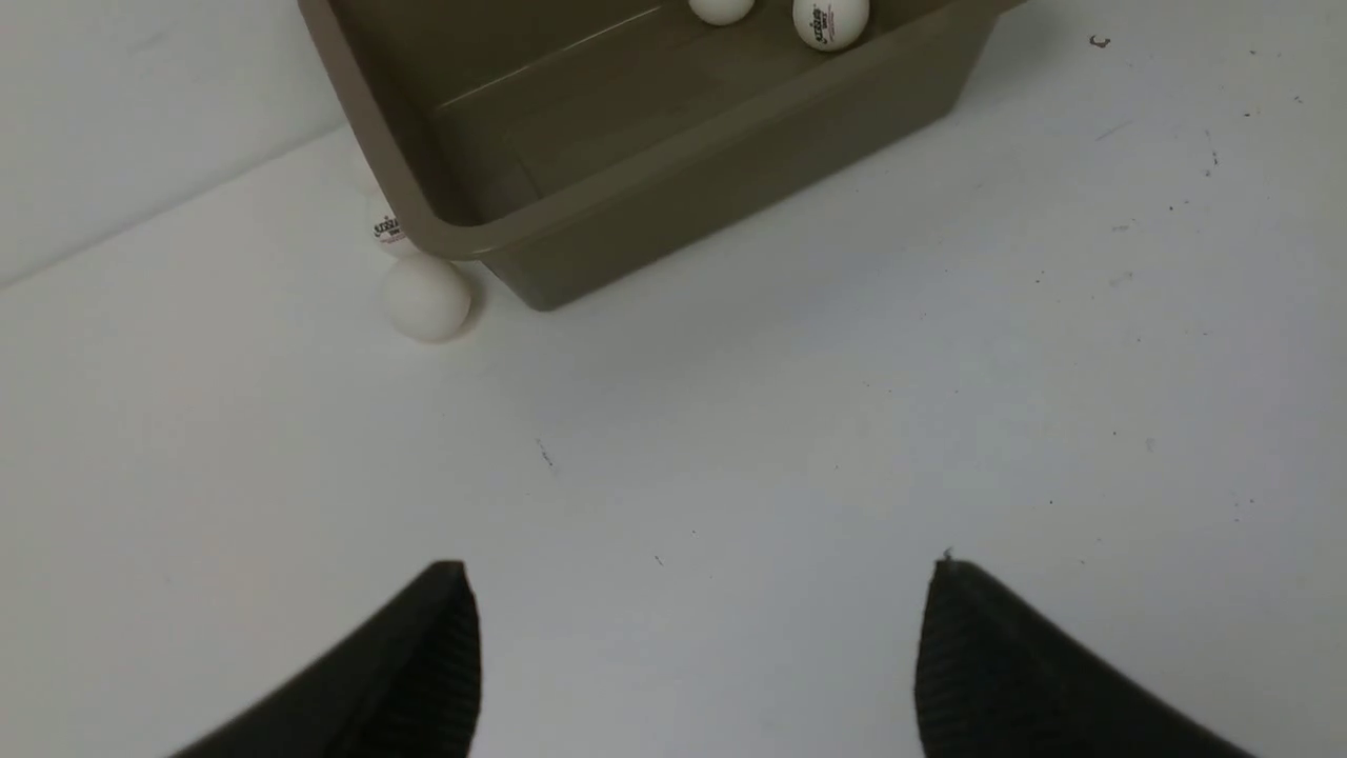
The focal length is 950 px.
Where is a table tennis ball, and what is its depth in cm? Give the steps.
Pixel: (427, 298)
Edges: (383, 281), (467, 315)
Size in pixels = √((467 − 383)² + (315 − 281)²) = 91 px
Physical size ≈ 4.1 cm
Depth = focal length × physical size / size in pixels = 950 × 4.1 / 91 = 42.8 cm
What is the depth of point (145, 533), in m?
0.420
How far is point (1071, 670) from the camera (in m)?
0.089
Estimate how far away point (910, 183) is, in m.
0.487
